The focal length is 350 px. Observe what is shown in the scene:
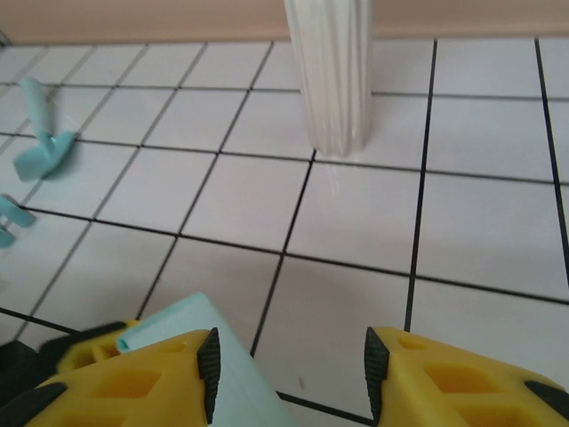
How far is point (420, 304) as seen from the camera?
24.3cm

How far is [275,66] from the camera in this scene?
1.407 ft

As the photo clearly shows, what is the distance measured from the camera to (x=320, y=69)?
253mm

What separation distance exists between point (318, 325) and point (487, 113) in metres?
0.25

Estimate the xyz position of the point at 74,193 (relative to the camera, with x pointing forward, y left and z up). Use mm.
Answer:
(371, 223, 25)

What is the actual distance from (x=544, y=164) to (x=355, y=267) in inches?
7.11

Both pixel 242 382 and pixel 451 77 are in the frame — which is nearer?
pixel 242 382

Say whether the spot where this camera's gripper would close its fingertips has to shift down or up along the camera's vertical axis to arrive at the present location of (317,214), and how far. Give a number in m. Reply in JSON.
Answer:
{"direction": "up", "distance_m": 0.036}

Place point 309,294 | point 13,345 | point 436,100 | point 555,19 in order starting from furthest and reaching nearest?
point 555,19 > point 436,100 > point 309,294 > point 13,345

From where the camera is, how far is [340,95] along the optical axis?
27.0 centimetres

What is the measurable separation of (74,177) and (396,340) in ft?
1.33

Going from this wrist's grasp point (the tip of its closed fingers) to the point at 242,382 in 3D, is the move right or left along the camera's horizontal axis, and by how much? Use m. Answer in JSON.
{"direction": "left", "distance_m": 0.019}

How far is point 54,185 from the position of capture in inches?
15.10

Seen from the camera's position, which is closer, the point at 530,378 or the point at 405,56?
the point at 530,378

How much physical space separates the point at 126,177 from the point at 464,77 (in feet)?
1.20

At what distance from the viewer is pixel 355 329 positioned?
0.793ft

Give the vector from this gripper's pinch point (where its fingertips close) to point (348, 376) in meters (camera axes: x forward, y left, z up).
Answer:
(0.134, -0.039, -0.069)

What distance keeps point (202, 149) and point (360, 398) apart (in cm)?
27.6

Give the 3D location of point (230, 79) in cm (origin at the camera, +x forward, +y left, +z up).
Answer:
(43.1, 6.6, 16.9)

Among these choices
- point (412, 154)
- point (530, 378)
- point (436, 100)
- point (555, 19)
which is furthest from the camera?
point (555, 19)

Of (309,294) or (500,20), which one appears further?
(500,20)

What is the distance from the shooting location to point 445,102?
0.34m

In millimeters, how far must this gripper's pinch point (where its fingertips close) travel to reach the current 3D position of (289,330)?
163

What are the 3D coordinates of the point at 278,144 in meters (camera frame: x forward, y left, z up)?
(0.354, 0.006, 0.073)

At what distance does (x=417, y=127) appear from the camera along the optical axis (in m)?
0.33

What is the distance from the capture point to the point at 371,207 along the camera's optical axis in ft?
0.96

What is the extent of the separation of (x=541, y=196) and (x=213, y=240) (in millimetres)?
266
